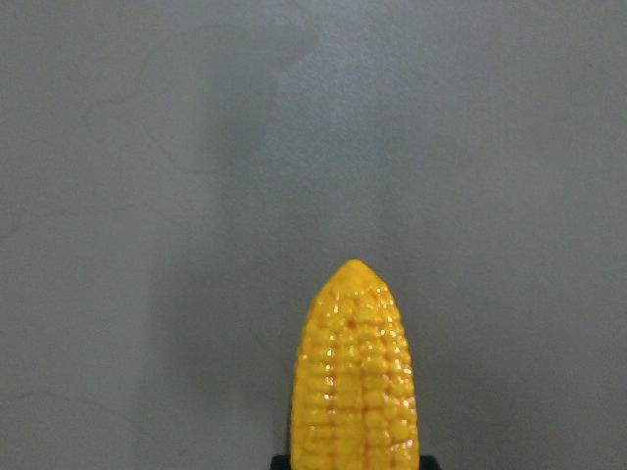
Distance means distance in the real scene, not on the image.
Q: Could you work out the distance between pixel [431, 286] and pixel [275, 34]?
A: Somewhere around 5 in.
Q: Pixel [3, 393] is how far from pixel [180, 141]?
A: approx 5 in
Q: Based on this photo, what's the distance between pixel [538, 301] and pixel [309, 80]?
A: Best guess: 5 in.
Q: Along the viewing direction, how far away is pixel [56, 114]?
A: Close to 8 in.
